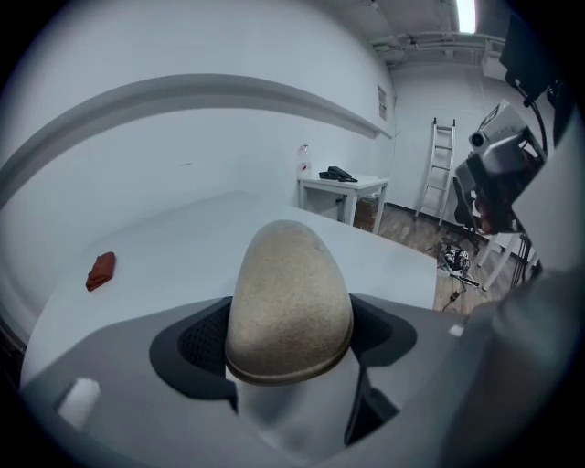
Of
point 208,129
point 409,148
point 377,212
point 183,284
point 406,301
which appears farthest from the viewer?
point 409,148

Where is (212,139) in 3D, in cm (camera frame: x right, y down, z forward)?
(-49.2, -58.0, 68.9)

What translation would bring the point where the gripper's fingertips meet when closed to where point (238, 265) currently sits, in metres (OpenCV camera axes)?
(-0.106, 0.007, 0.129)

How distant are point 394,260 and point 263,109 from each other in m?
1.167

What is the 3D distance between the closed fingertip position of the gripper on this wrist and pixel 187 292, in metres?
0.192

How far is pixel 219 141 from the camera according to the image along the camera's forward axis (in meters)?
0.720

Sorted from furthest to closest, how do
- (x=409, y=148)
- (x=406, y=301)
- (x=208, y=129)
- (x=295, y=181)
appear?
(x=409, y=148) → (x=295, y=181) → (x=208, y=129) → (x=406, y=301)

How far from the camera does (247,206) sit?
55.5cm

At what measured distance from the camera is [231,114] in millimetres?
685

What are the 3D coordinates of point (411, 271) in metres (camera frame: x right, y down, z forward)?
(0.207, 0.067, 0.190)

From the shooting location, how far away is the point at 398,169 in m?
2.202

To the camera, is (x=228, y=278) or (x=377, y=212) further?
(x=377, y=212)

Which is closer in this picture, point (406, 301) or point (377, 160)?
point (406, 301)

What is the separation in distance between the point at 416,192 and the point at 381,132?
1.307 meters

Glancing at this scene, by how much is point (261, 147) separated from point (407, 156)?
2.783m

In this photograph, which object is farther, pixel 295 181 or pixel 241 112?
pixel 295 181

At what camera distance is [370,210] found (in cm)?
187.7

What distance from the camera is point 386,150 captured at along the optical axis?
84.53 inches

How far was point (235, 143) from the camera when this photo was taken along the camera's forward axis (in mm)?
783

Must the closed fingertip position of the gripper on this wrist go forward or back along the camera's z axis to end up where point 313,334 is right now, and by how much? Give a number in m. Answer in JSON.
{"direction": "back", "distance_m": 0.055}

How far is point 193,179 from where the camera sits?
710 mm

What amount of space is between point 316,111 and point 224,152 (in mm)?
953

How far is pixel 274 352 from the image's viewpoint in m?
0.054

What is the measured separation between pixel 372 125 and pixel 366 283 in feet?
7.667

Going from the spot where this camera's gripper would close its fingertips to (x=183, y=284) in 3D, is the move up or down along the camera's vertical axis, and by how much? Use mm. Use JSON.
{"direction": "down", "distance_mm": 36}

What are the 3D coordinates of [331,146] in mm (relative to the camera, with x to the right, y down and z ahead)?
(421, -921, 1304)

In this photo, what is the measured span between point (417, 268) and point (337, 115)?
169.9cm
